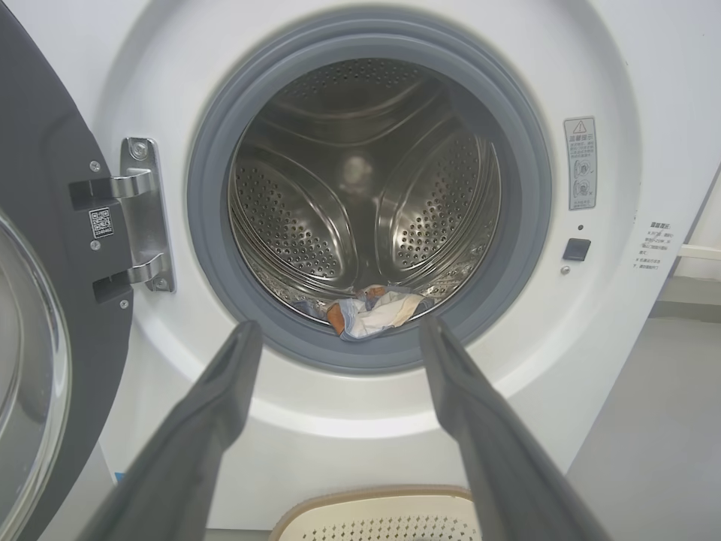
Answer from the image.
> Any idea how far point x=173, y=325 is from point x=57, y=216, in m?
roughly 0.166 m
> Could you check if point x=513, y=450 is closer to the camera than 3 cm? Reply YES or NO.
NO
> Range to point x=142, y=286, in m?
roughly 0.349 m
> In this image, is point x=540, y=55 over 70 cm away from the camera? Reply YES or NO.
NO
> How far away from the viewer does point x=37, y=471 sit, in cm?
roughly 17.7 cm
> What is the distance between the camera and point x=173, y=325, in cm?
roughly 37.1 cm
